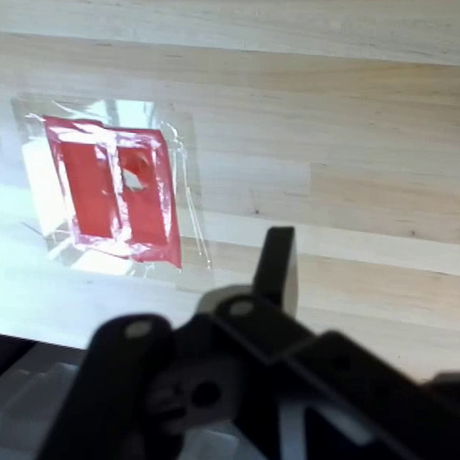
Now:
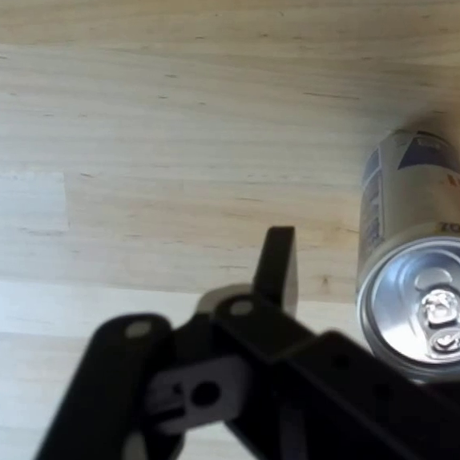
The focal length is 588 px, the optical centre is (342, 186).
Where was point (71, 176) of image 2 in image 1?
[315, 165]
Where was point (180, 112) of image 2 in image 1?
[382, 132]
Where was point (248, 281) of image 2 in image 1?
[414, 230]
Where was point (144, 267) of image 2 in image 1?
[353, 218]
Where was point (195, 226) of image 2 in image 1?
[385, 197]
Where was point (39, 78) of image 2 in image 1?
[301, 110]
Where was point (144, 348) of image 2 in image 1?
on the gripper
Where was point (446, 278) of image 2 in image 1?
out of view
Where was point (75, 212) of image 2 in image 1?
[315, 185]
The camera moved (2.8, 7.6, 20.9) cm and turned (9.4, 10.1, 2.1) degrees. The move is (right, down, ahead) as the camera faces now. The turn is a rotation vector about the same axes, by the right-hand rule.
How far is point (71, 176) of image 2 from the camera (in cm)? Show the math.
Same point in image 1: (315, 165)
Lens distortion: small
Without the rotation = (315, 165) rotated by (-9.4, -10.1, -2.1) degrees = (209, 266)
Parallax in x = 209 − 71 = 138 px
Pixels from centre = 209 − 342 = -133 px
Depth = (focal length × move right − pixels from centre × move ahead) / parallax = (588 × 2.8 − (-133) × 20.9) / 138 = (1646.4 − (-2779.7)) / 138 = 4426.1 / 138 = 32.1 cm
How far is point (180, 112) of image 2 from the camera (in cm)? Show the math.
Same point in image 1: (382, 132)
Lens distortion: small
Without the rotation = (382, 132) rotated by (-9.4, -10.1, -2.1) degrees = (278, 229)
Parallax in y = 229 − 112 = 117 px
Pixels from centre = 229 − 186 = 43 px
Depth = (focal length × move down − pixels from centre × move ahead) / parallax = (588 × 7.6 − 43 × 20.9) / 117 = (4468.8 − 898.7) / 117 = 3570.1 / 117 = 30.5 cm
